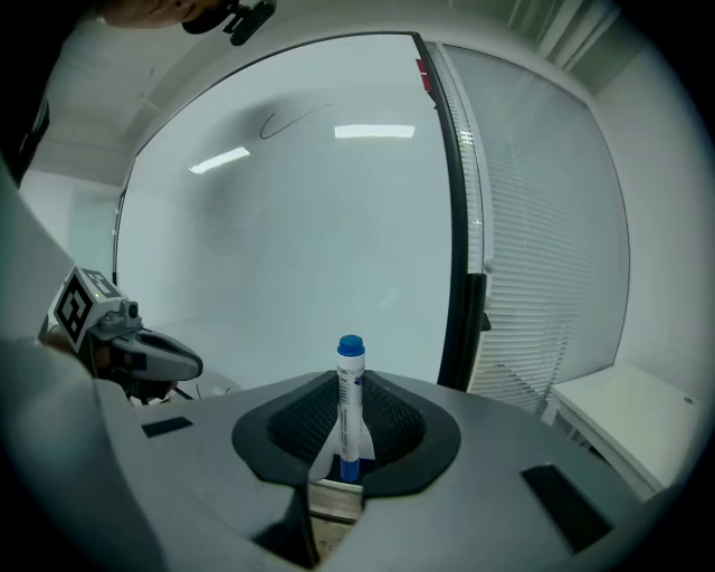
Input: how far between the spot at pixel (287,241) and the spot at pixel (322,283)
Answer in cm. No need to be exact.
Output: 7 cm
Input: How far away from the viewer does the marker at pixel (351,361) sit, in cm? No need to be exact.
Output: 10 cm
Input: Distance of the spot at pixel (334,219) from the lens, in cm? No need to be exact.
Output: 19 cm
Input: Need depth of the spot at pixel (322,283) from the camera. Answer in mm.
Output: 199 mm
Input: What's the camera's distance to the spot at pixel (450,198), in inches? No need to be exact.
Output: 7 in
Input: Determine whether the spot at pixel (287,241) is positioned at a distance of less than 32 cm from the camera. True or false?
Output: true
